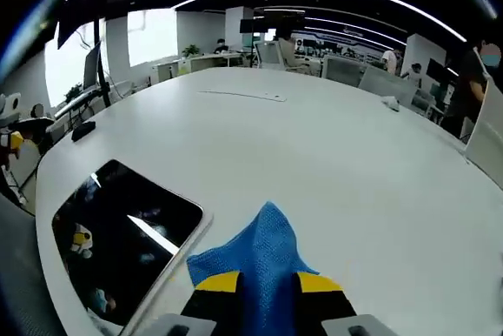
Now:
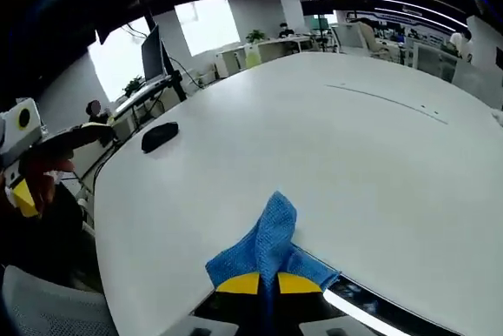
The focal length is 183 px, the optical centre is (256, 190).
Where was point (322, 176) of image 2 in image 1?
[149, 136]
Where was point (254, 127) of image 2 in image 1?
[133, 120]
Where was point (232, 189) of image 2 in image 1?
[107, 148]
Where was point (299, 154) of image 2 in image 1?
[145, 129]
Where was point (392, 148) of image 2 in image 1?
[204, 118]
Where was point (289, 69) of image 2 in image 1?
[187, 81]
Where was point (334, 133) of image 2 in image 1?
[173, 117]
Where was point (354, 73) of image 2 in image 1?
[233, 81]
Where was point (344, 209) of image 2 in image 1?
[149, 146]
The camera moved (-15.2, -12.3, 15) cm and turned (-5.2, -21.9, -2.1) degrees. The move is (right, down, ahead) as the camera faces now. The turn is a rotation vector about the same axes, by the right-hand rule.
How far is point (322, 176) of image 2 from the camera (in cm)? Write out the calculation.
Match in image 1: (149, 136)
Lens distortion: too large to triangulate
Depth by eye ~ 19.2 cm
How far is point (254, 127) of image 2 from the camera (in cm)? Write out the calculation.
Match in image 1: (133, 120)
Lens distortion: too large to triangulate
Depth by eye ~ 29.8 cm
